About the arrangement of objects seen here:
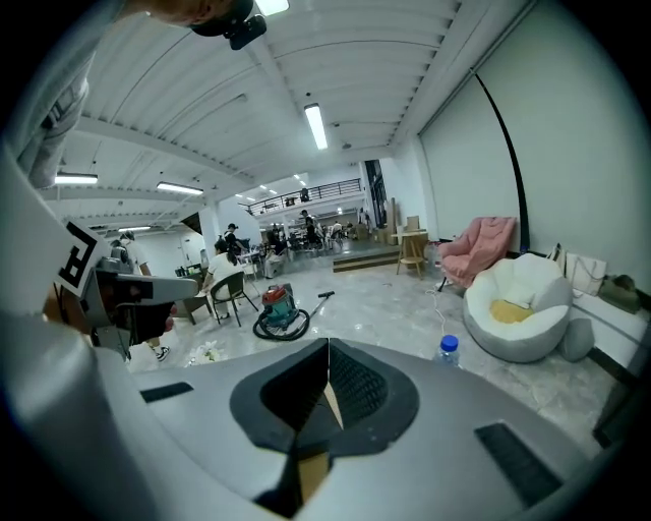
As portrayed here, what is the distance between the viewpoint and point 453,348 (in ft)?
0.863

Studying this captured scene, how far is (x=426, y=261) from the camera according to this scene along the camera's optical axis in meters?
2.423

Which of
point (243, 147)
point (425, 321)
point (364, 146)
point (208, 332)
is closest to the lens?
point (425, 321)

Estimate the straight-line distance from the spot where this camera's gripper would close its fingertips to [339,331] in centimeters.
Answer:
145.9

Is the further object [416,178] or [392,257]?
[392,257]

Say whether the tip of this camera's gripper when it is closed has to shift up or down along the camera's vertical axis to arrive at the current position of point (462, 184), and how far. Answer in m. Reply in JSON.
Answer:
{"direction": "up", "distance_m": 1.176}

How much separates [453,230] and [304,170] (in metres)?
3.526

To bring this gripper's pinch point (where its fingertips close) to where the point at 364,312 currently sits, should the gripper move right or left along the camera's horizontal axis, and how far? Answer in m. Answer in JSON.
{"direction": "right", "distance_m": 0.415}

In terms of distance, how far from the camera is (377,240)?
17.301 feet

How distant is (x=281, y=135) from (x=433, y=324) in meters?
3.580

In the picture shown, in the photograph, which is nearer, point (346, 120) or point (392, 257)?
point (346, 120)

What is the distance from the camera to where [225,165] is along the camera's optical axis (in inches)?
103.60

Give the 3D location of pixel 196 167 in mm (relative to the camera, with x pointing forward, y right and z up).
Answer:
(2294, -2709, 1972)

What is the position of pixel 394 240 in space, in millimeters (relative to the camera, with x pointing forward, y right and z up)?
(4044, 1820, 615)

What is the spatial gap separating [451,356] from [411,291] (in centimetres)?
183.3

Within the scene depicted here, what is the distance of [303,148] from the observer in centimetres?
286.1

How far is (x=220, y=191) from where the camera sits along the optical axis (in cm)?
382.5

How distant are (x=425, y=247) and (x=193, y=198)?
234.17 inches

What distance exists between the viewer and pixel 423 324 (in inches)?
48.40

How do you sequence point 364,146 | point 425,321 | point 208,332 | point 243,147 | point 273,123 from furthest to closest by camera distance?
point 364,146 > point 243,147 > point 273,123 > point 208,332 > point 425,321

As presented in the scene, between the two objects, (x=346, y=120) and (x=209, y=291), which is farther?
(x=346, y=120)

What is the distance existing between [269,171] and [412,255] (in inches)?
156.00

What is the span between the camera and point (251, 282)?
372.8 cm

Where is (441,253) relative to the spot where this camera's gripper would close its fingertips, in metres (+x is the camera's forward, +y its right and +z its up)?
(1.440, 1.322, 0.158)

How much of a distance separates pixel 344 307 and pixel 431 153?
9.880ft

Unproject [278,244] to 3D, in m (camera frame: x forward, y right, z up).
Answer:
(3.765, -1.260, 0.458)

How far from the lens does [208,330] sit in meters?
1.712
